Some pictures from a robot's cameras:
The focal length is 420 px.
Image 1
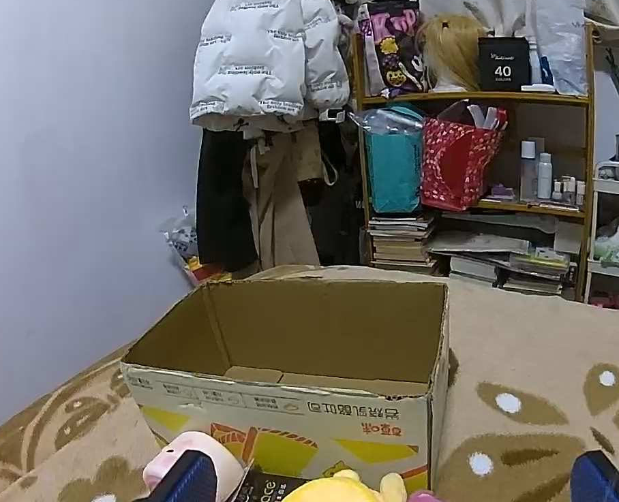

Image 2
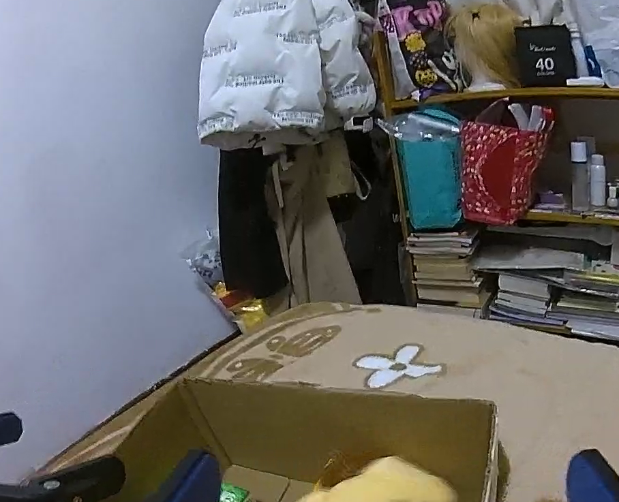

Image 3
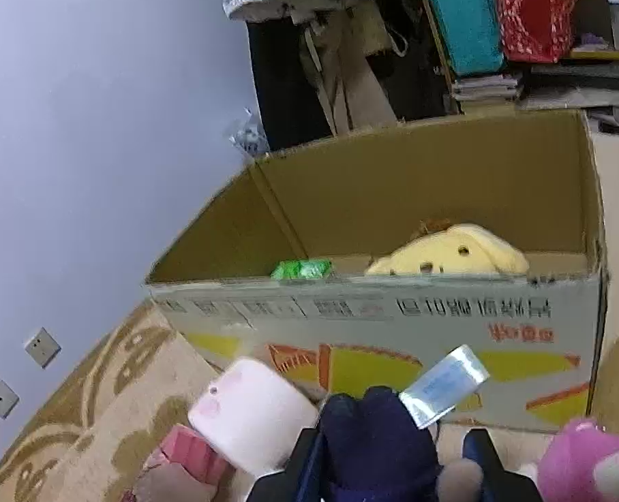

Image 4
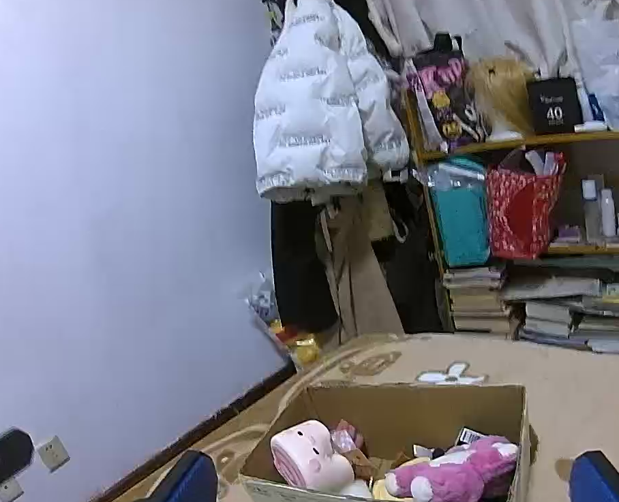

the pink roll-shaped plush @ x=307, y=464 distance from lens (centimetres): 33
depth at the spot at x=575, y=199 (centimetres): 110
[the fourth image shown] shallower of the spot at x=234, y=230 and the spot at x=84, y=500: spot at x=84, y=500
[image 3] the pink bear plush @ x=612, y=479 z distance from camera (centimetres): 11
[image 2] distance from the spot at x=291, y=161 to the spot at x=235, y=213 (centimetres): 21
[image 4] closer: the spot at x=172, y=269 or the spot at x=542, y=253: spot at x=542, y=253
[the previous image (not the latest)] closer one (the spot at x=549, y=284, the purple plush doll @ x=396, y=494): purple plush doll @ x=396, y=494
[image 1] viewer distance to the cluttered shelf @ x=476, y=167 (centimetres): 106
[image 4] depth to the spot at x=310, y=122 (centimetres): 109
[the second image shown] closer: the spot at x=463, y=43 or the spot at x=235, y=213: spot at x=463, y=43
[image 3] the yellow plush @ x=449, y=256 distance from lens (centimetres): 24
